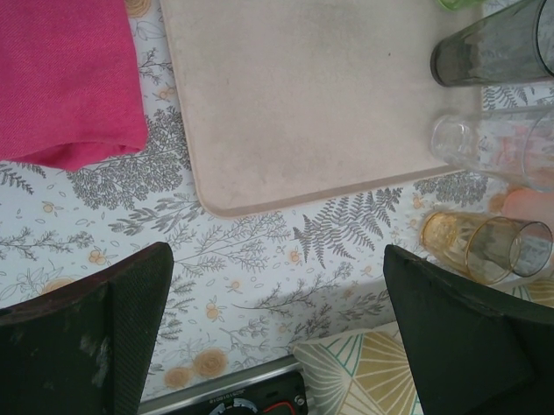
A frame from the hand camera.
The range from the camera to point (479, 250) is 46.8 cm.
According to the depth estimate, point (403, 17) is 40.3 cm from the camera.
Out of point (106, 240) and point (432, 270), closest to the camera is point (432, 270).
